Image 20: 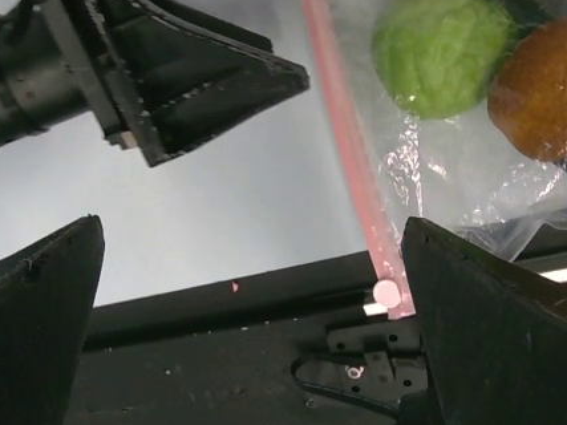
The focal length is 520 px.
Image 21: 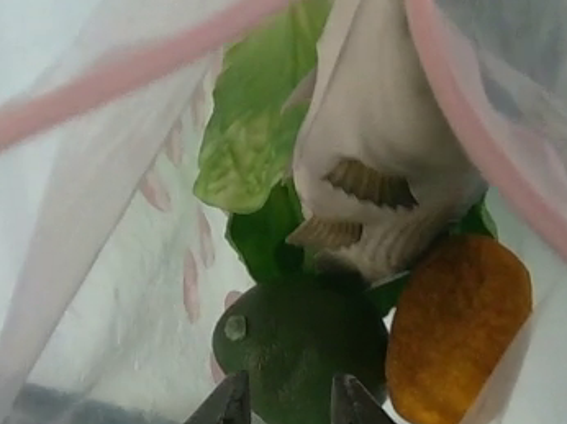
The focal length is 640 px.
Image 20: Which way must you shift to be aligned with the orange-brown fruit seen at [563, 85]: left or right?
Right.
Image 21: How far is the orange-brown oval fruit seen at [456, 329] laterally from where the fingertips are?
2.1 inches to the right.
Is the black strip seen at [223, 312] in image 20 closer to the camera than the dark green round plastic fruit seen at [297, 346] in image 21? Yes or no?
No.
